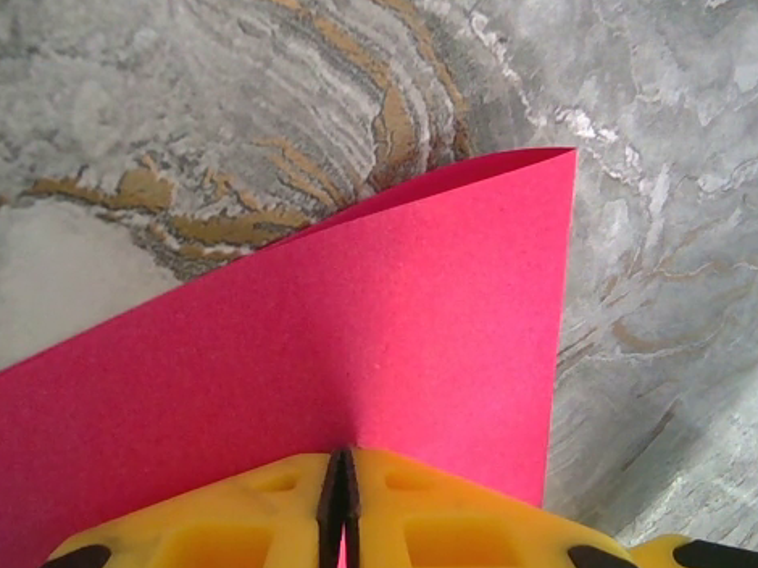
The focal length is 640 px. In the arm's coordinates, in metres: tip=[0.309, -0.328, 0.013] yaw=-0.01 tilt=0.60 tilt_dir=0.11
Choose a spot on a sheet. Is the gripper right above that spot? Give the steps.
Sheet: pixel (289, 373)
Where the gripper would land: (335, 480)
Gap right in the image ~ -0.008 m
Gap up in the image ~ 0.023 m
Image right, in the arm's axes = (cos(yaw), sin(yaw)) = (cos(-0.01), sin(-0.01)) = (1.000, -0.010)
Image up, in the arm's axes = (-sin(yaw), cos(yaw)) = (0.010, 1.000)
Move = gap right * image right + gap up * image up = -0.008 * (1.000, -0.010) + 0.023 * (0.010, 1.000) = (-0.008, 0.023) m
Goal = tip + move = (0.309, -0.328) + (-0.008, 0.023) = (0.301, -0.305) m
Distance to move = sqrt((-0.008)**2 + 0.023**2) = 0.024 m
Lined up (within 0.02 m)? 0.024 >= 0.02, so no
